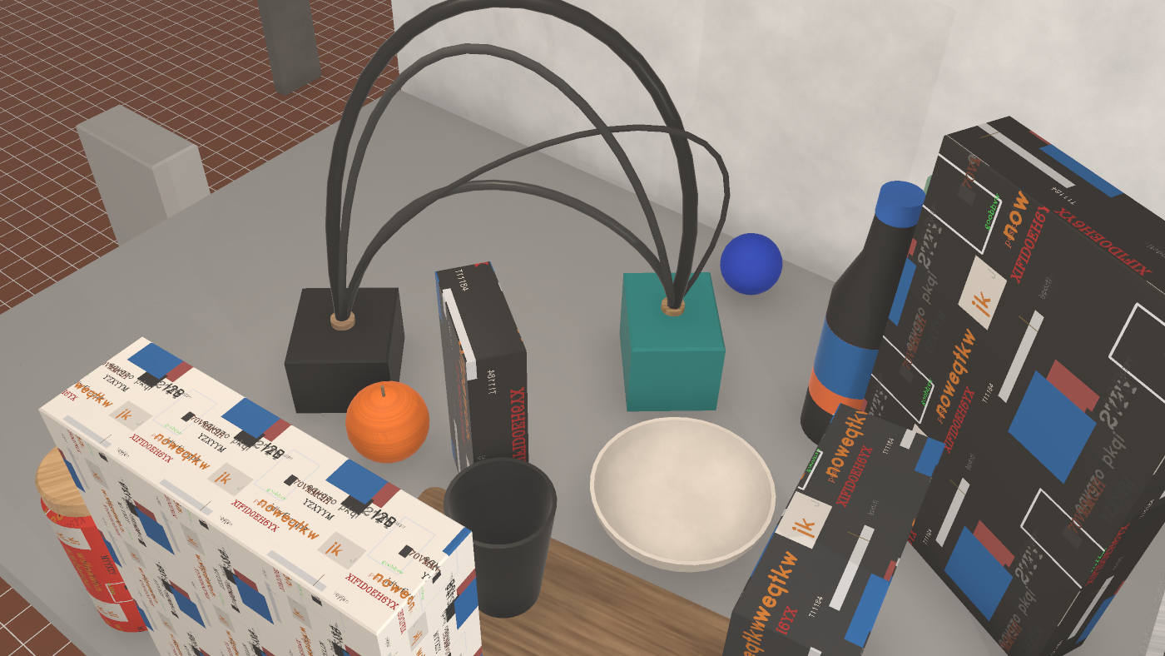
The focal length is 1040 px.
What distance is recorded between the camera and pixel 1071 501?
1.975 feet

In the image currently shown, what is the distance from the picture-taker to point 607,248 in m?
1.009

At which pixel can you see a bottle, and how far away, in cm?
[861, 310], 73.1 cm

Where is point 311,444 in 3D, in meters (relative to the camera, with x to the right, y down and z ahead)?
(-0.108, 0.047, 0.413)

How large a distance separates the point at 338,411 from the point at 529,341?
17.6 centimetres

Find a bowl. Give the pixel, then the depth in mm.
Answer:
(682, 494), 787 mm

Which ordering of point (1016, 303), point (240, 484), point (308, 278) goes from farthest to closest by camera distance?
point (308, 278), point (1016, 303), point (240, 484)

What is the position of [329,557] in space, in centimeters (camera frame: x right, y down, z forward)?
(-9.2, 8.3, 37.5)

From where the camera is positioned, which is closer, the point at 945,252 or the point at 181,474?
the point at 181,474

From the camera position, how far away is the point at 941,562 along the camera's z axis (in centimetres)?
73.4

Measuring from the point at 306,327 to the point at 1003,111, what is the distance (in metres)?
0.576

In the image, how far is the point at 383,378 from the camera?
81.7 cm

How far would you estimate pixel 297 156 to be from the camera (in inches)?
43.82

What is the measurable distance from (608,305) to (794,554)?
458mm

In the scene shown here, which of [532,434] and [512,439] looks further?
[532,434]

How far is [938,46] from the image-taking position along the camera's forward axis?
2.662ft

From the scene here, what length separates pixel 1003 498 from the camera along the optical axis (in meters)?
0.654

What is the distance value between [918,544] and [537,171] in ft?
1.831

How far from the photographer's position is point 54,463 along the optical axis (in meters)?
0.620
